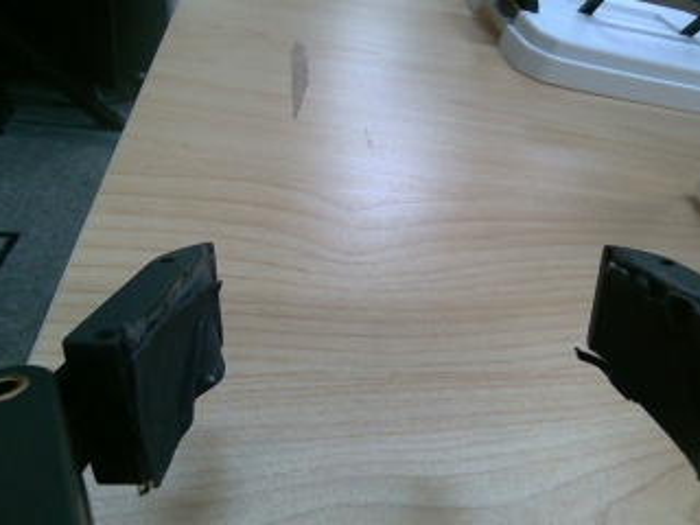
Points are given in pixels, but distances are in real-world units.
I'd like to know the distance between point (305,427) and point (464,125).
~19.4 centimeters.
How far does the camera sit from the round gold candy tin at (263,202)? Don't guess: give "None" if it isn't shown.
None
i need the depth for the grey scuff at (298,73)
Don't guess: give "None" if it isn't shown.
~26.2 centimeters.
